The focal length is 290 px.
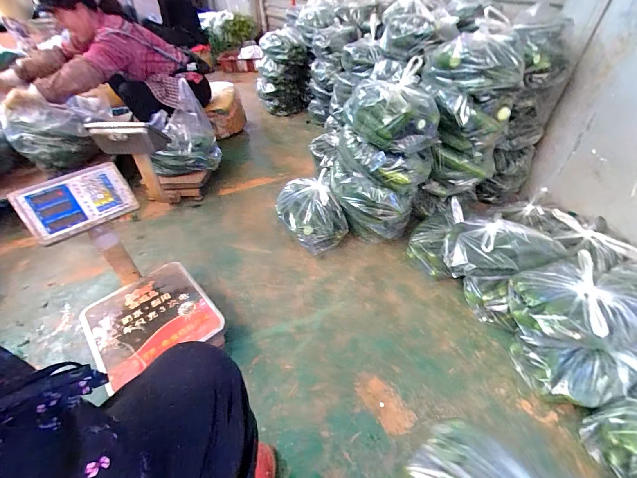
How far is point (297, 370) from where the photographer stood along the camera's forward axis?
31.49 inches

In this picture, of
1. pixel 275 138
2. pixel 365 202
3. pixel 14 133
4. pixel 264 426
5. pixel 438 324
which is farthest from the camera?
pixel 275 138

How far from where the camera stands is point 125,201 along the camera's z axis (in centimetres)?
82.8

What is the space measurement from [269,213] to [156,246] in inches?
18.11

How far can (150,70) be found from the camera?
50.34 inches

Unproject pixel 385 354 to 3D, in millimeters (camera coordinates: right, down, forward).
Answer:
(190, 326, 829)

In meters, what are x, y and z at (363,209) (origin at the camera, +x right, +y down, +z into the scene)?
(0.156, -0.102, 1.013)

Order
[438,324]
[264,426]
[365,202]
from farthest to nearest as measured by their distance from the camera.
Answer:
[365,202] → [438,324] → [264,426]

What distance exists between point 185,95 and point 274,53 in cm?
79.5

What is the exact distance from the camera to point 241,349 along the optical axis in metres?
0.83

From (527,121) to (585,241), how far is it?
47.8cm

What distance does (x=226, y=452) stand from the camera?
1.273 feet

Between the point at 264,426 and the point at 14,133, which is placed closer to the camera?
the point at 264,426

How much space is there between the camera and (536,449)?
664 millimetres

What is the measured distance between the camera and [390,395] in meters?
0.76

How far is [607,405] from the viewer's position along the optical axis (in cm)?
67.2

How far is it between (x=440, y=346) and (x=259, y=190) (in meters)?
1.00

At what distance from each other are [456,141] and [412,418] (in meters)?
0.83

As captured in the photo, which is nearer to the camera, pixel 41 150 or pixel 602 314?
pixel 602 314

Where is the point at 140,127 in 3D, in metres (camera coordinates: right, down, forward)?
(-0.585, -0.365, 0.968)

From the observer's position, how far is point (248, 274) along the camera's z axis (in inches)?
40.61

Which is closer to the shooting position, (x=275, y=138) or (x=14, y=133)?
(x=14, y=133)

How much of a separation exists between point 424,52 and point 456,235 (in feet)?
2.48
